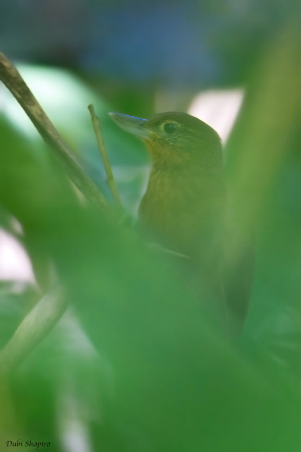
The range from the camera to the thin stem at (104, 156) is 27.5 cm.
